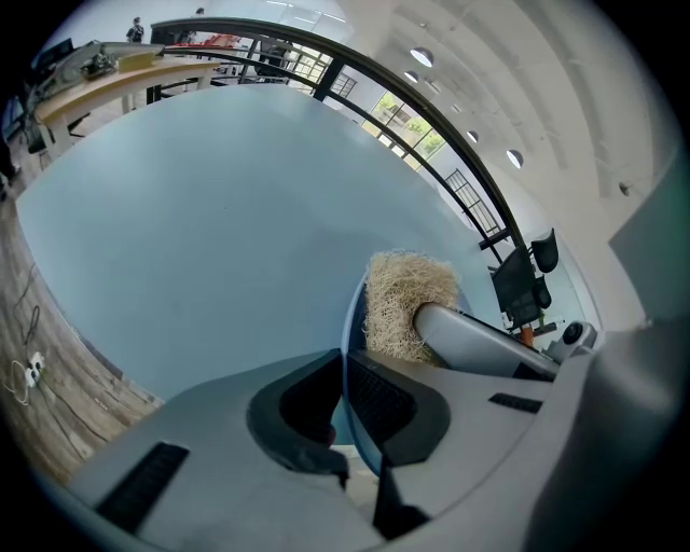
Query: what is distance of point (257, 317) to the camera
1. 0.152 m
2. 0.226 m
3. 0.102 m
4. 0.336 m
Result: 3.
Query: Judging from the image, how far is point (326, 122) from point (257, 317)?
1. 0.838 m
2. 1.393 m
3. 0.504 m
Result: 3.
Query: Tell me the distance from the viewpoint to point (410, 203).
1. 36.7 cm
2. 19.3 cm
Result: 1.
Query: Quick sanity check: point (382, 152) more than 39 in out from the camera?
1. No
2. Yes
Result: 1.
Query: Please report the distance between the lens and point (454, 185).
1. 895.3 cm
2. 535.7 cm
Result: 2.
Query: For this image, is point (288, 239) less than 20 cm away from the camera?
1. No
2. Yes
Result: 2.
